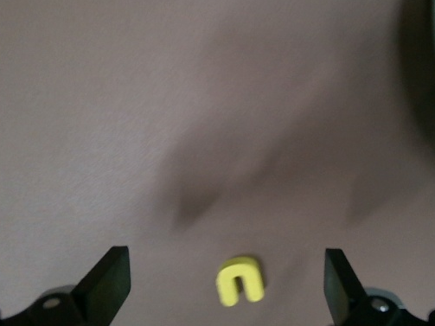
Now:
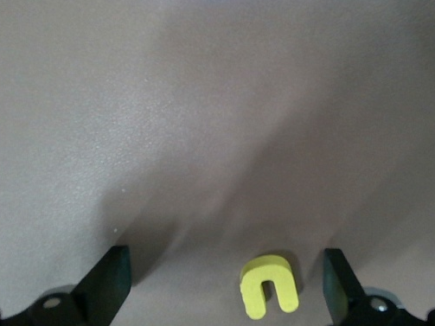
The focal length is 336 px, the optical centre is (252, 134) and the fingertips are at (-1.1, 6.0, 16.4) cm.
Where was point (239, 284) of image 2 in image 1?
[216, 278]
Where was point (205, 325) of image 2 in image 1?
[189, 310]
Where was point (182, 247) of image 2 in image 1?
[172, 249]
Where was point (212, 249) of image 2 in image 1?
[197, 251]
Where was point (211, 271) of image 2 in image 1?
[195, 269]
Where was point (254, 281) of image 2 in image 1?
[228, 277]
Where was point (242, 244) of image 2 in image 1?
[221, 247]
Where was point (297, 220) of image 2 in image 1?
[264, 230]
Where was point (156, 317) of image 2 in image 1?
[151, 303]
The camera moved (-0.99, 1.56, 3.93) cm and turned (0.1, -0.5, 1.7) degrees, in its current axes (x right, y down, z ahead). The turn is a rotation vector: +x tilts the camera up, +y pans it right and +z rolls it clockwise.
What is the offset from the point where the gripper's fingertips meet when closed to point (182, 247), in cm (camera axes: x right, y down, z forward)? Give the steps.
Match in image 1: (172, 249)
Lens distortion: small
With the camera's turn undone = (172, 249) rotated by (-0.1, 0.5, -1.7) degrees = (178, 252)
Disparity in y = 252 - 247 = 5 px, too small to triangulate
Depth by eye ≈ 14.6 cm
Right of the camera = (x - centre x) * depth / focal length = (182 - 252) * 14.6 / 336 = -3.0 cm
Down from the camera = (y - centre y) * depth / focal length = (247 - 134) * 14.6 / 336 = 4.9 cm
From the fingertips = (right, down, depth) - fingertips = (-3.0, 4.9, 14.6) - (-1.1, 6.0, 16.4) = (-1.9, -1.1, -1.8) cm
Between the fingers? maybe
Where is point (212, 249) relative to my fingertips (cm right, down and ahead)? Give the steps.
Match in image 1: (197, 251)
Lens distortion: small
With the camera's turn undone = (197, 251) rotated by (-0.1, 0.5, -1.7) degrees = (203, 253)
Disparity in x = 203 - 212 = -9 px, too small to triangulate
Depth by eye ≈ 14.6 cm
Right of the camera = (x - centre x) * depth / focal length = (212 - 252) * 14.6 / 336 = -1.7 cm
Down from the camera = (y - centre y) * depth / focal length = (249 - 134) * 14.6 / 336 = 5.0 cm
From the fingertips = (right, down, depth) - fingertips = (-1.7, 5.0, 14.6) - (-1.1, 6.0, 16.4) = (-0.6, -1.0, -1.8) cm
Between the fingers? maybe
